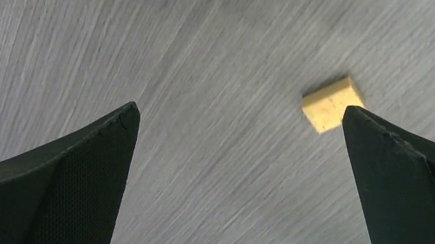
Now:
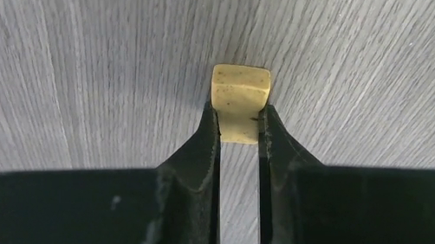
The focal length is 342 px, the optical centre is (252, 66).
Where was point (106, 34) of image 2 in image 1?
[225, 26]
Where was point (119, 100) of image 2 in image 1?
[202, 73]
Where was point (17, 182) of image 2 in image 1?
on the gripper
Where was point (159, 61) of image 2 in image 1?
[245, 56]
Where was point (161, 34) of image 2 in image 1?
[258, 39]
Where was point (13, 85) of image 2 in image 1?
[142, 36]
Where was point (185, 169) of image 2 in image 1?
on the gripper
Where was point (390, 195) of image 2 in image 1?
on the gripper
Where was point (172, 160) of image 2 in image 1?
on the gripper
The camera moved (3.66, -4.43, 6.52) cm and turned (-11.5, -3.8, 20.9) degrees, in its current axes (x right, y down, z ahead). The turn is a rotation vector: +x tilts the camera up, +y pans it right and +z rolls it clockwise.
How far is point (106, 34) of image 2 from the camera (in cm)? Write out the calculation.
In image 1: (225, 26)
Lens distortion: small
With the camera's turn undone = (225, 26) rotated by (11.5, 3.8, -20.9) degrees = (221, -36)
Shift in x = 221 - 106 = 115 px
Pixels from centre = 221 - 252 = -31 px
Depth = (focal length · move right - pixels from centre · move ahead) / shift = (342 · 3.66 - (-31) · 6.52) / 115 = (1251.72 - (-202.12)) / 115 = 1453.84 / 115 = 12.6 cm
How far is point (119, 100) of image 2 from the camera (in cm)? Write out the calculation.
In image 1: (202, 73)
Lens distortion: small
With the camera's turn undone = (202, 73) rotated by (11.5, 3.8, -20.9) degrees = (217, 19)
Shift in x = 217 - 119 = 98 px
Pixels from centre = 217 - 252 = -35 px
Depth = (focal length · move right - pixels from centre · move ahead) / shift = (342 · 3.66 - (-35) · 6.52) / 98 = (1251.72 - (-228.2)) / 98 = 1479.92 / 98 = 15.1 cm
